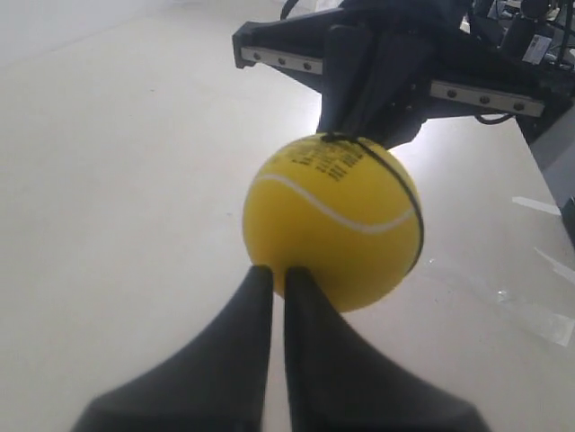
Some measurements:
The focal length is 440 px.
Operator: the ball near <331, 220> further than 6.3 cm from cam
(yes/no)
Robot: Yes
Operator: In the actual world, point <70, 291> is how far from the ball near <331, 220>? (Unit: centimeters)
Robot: Around 24.6 cm, point to point.
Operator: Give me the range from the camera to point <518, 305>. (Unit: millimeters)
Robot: Around 366 mm.
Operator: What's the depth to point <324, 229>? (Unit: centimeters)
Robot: Maybe 12.6 cm.
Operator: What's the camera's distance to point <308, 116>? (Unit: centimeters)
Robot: About 60.3 cm from the camera.
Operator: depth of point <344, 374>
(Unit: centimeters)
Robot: It's about 6.6 cm away.
